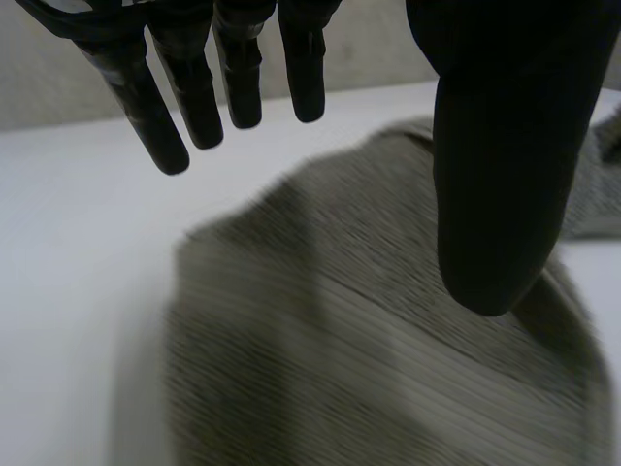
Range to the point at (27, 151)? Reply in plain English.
It's about 517 mm away.
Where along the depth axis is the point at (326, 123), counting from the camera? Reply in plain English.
The camera is 567 mm from the point at (326, 123).
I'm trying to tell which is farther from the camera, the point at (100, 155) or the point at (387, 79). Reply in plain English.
The point at (387, 79) is deeper.
